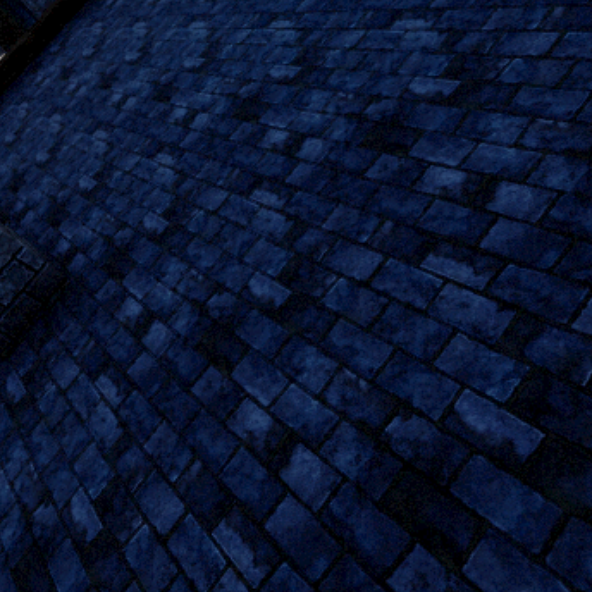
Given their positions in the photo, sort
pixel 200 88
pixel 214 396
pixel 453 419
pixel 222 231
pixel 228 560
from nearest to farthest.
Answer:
1. pixel 453 419
2. pixel 228 560
3. pixel 214 396
4. pixel 222 231
5. pixel 200 88

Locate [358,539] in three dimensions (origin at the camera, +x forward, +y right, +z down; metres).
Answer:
(1.92, 0.23, 0.90)

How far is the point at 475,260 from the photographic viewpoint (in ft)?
7.74

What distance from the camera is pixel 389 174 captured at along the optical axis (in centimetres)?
301

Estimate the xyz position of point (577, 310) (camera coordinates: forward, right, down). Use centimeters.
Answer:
(197, 104, 6)

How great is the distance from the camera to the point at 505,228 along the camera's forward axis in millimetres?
2375

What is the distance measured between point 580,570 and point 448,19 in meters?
3.23

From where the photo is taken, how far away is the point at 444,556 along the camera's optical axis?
1.72 metres

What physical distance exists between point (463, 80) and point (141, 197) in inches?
101

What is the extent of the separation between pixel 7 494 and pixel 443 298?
276cm

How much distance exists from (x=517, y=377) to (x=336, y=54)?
9.69 feet

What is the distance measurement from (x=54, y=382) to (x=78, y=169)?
8.67 feet

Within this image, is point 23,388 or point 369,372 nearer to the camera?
point 369,372

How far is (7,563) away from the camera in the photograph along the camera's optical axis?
9.57 ft

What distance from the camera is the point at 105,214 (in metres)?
4.69

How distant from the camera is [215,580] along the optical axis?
2152 millimetres

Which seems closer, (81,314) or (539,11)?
(539,11)

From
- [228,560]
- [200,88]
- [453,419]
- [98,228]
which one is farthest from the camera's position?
[200,88]

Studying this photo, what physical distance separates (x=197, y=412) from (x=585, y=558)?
73.7 inches

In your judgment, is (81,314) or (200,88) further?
(200,88)

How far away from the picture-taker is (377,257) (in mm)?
2702

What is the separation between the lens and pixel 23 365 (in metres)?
4.04

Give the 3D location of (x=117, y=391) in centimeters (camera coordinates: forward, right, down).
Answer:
(325, -103, 57)
